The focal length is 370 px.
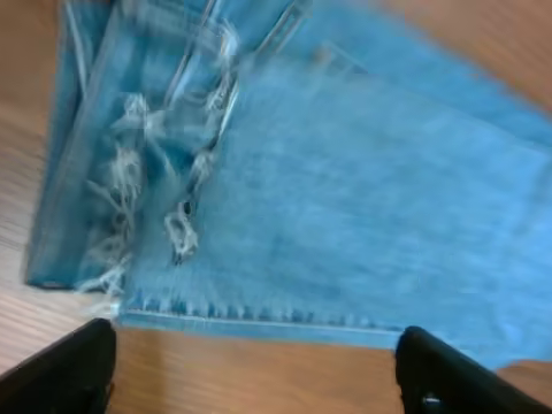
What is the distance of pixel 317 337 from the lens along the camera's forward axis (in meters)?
0.263

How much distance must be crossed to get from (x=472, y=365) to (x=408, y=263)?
221 millimetres

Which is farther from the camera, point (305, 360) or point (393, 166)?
point (305, 360)

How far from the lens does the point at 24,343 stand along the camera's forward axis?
0.246 metres

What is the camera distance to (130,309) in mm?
208

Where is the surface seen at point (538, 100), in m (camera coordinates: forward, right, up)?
(0.306, 0.210, 0.085)

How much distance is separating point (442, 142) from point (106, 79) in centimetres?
22.4

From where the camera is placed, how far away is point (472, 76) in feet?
0.897

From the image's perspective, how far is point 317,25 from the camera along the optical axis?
8.58 inches

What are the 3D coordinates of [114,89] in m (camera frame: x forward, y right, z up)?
(0.189, -0.084, 0.061)

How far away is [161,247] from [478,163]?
0.797ft

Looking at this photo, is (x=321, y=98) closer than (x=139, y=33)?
No

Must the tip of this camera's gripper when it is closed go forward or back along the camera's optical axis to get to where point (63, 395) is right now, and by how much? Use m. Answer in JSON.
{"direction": "back", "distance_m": 0.024}

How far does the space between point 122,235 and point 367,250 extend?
0.533ft

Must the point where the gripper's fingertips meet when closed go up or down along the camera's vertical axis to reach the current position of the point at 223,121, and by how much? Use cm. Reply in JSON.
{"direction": "up", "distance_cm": 8.1}

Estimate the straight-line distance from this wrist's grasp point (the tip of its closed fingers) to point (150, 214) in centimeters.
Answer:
13.0

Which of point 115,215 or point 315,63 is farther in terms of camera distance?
point 315,63

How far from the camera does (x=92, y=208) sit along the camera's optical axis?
0.632 ft

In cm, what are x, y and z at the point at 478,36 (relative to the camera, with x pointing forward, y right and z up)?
(26.9, 14.3, 12.1)

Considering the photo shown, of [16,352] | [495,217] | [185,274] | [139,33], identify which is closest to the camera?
[139,33]

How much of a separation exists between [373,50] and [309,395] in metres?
0.297

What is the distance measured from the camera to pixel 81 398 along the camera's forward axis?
0.080 m

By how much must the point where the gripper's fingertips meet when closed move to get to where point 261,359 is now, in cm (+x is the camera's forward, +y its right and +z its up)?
(22.0, -0.7, -9.5)

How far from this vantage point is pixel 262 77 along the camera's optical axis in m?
0.206

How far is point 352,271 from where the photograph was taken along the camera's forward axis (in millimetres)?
264

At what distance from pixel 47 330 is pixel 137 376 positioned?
0.252ft

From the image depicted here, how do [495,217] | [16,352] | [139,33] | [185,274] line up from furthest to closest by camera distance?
[495,217], [16,352], [185,274], [139,33]
